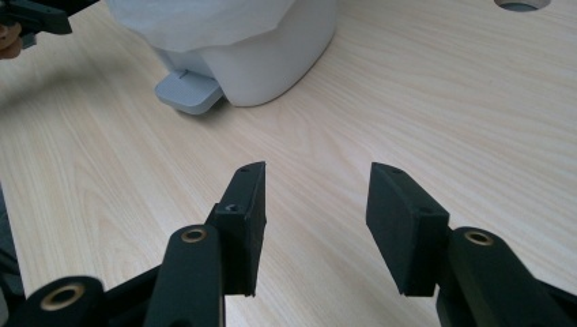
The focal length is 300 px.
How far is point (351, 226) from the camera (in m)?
0.204
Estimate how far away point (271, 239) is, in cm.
21.0
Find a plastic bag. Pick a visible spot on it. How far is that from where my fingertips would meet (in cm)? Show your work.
Where the fingertips would meet: pixel (311, 180), depth ≈ 11.2 cm
Plastic bag: pixel (181, 25), depth ≈ 20.6 cm
Ahead = object depth − fingertip depth = 20.6 − 11.2 = 9.4 cm
Right of the fingertips ≈ -8.3 cm
Down from the fingertips ≈ -10.3 cm
Straight-line distance = √(ahead² + right² + down²) = √(9.4² + (-8.3)² + (-10.3)²) = 16.2 cm
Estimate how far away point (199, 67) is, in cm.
27.5
